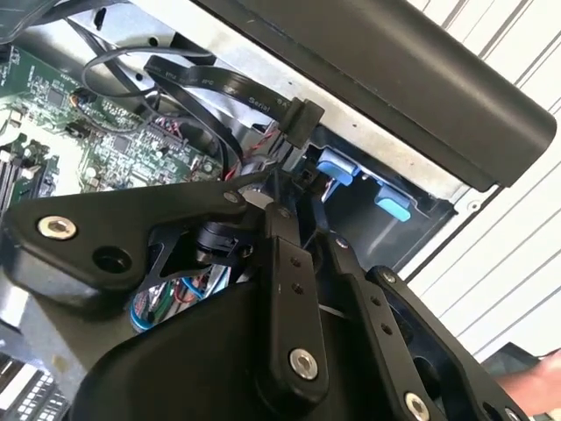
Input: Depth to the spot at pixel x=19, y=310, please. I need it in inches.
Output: 2.6 in
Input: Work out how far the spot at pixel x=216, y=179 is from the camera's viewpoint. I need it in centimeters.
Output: 30.1 cm
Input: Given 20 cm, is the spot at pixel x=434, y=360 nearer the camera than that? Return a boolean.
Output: true
